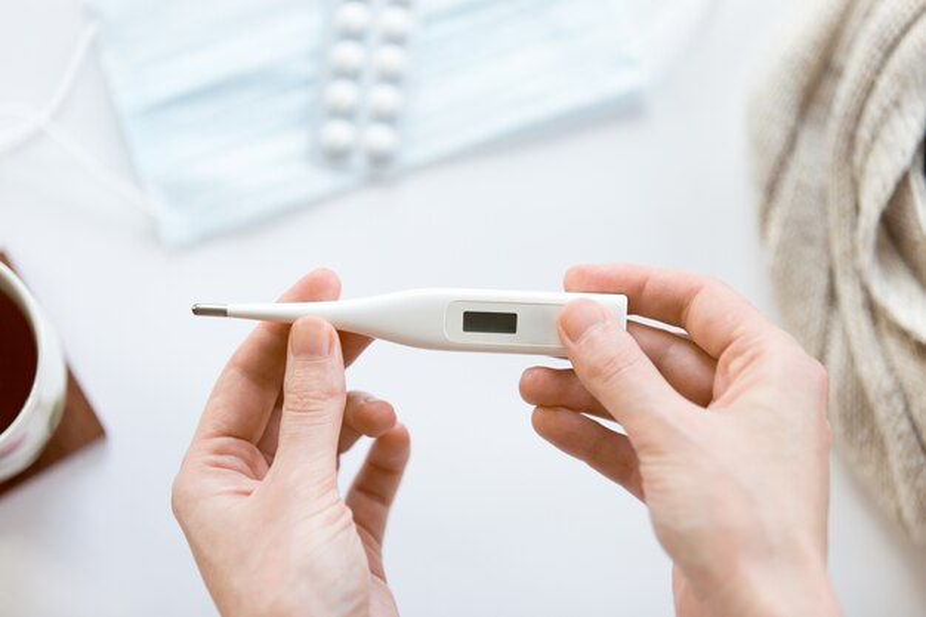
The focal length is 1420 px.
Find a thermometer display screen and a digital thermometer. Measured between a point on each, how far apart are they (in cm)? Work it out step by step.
Thermometer display screen: pixel (490, 323), depth ≈ 41.3 cm
Digital thermometer: pixel (441, 318), depth ≈ 41.1 cm
Gap across the image ≈ 1.4 cm
Depth gap = 41.3 - 41.1 = 0.2 cm
Straight-line distance = √(gap across the image² + depth gap²) = √(1.4² + 0.2²) = 1.4 cm
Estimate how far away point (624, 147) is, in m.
0.523
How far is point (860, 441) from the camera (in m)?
0.503
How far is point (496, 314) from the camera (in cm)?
41.3
